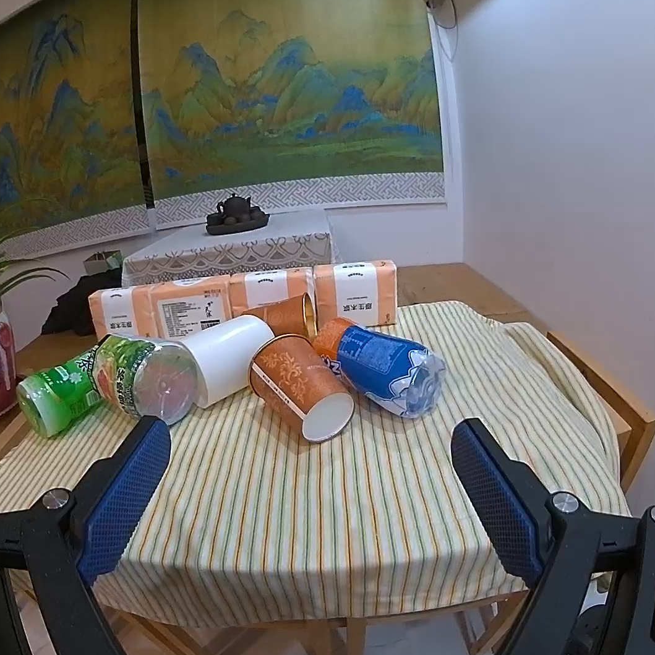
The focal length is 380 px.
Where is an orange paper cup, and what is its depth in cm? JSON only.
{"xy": [288, 375], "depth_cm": 32.0}
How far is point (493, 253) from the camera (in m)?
1.52
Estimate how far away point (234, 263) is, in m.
1.19
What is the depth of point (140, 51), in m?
1.47
